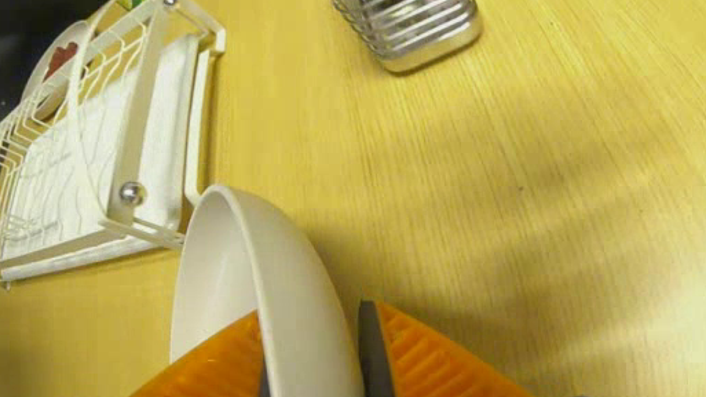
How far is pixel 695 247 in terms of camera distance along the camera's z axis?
149 millimetres

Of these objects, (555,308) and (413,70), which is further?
(413,70)

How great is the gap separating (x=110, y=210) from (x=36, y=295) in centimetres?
29.3

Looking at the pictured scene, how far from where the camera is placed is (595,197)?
18.1 centimetres

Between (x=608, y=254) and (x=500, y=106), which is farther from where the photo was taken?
(x=500, y=106)

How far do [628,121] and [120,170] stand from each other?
0.27 meters

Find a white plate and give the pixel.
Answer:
[263, 302]

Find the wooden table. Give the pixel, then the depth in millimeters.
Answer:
[648, 135], 174 millimeters

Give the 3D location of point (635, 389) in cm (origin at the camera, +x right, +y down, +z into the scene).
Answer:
(11.5, 9.6, 14.2)

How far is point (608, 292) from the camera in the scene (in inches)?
6.49

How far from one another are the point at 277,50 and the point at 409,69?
0.427 feet

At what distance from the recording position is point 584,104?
0.20m

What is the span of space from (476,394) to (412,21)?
0.678 ft

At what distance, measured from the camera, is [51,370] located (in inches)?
13.33

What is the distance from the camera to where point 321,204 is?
26.1 centimetres

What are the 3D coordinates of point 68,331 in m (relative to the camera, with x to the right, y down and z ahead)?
(-0.257, 0.155, 0.343)

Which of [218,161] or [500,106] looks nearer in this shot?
[500,106]

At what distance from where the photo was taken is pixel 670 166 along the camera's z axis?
165 mm

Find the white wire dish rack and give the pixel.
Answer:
[98, 150]

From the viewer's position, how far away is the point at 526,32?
0.738 feet
